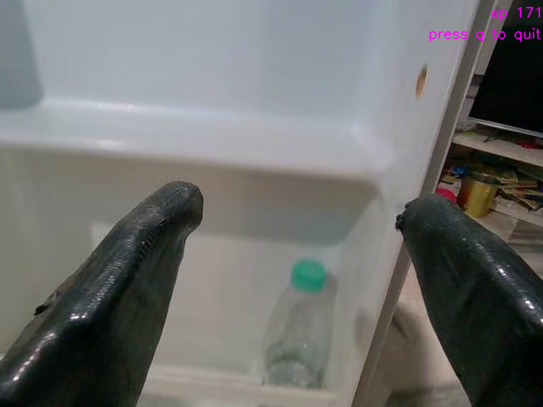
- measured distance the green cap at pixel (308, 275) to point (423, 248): 0.21 meters
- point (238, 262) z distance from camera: 0.32 meters
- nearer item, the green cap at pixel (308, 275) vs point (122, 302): point (122, 302)
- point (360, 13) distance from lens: 0.21 meters
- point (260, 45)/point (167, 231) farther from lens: point (260, 45)
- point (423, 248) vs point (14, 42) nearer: point (423, 248)
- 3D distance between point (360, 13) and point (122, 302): 0.22 meters
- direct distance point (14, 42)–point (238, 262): 0.23 meters
